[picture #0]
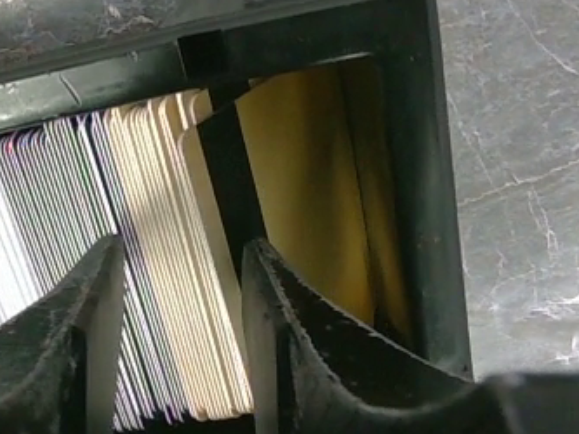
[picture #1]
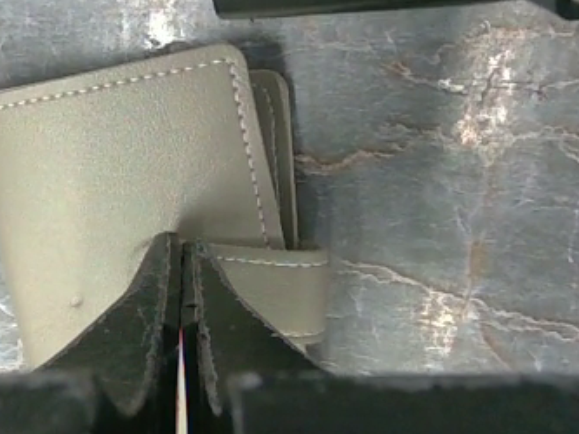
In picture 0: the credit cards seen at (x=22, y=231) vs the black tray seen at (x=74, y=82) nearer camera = The black tray
